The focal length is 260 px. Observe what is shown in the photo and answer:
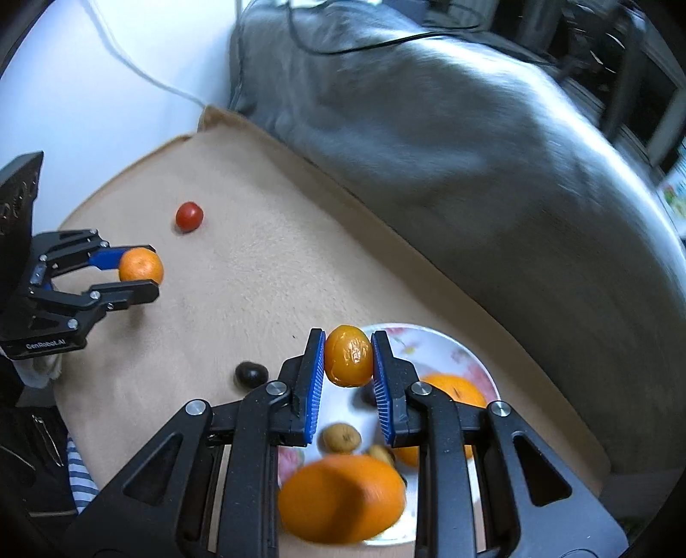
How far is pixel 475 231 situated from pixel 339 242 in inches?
5.53

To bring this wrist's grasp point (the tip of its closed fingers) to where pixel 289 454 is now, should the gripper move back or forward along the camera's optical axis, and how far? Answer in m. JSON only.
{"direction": "forward", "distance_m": 0.028}

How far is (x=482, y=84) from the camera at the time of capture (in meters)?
0.114

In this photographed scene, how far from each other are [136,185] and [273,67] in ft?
0.853

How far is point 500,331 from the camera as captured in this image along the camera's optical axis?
0.734 feet

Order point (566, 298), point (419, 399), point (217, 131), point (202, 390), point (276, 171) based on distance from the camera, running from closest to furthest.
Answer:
point (419, 399), point (566, 298), point (202, 390), point (276, 171), point (217, 131)

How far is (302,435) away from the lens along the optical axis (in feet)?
0.209

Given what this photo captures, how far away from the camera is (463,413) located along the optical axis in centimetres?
6.9

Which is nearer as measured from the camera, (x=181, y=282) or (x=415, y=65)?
(x=415, y=65)

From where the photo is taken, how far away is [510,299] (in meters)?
0.174

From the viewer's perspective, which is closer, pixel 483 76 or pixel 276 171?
pixel 483 76

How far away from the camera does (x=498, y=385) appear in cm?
20.1

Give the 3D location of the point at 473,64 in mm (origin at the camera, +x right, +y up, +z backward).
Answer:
(85, 137, -118)

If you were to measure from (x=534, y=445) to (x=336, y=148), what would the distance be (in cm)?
24.4

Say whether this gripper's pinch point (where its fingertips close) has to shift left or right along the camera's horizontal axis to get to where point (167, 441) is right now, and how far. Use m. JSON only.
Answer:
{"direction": "left", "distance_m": 0.050}

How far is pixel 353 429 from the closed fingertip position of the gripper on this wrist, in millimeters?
92

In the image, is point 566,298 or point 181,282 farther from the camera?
point 181,282

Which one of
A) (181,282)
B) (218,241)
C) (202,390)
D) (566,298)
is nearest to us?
(566,298)

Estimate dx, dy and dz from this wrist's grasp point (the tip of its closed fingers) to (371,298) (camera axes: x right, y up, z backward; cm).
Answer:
(2.3, 1.3, -11.3)

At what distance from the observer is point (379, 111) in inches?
6.86

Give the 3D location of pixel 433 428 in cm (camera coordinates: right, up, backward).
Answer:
(2.4, -4.2, -5.9)

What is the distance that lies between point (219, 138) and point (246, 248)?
21.9 cm

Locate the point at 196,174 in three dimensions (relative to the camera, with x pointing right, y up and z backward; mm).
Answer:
(-204, 135, -304)

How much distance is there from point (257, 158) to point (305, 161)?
0.222ft

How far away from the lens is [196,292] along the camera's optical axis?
232mm

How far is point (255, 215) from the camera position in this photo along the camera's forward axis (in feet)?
0.912

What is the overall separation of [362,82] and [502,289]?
0.631 ft
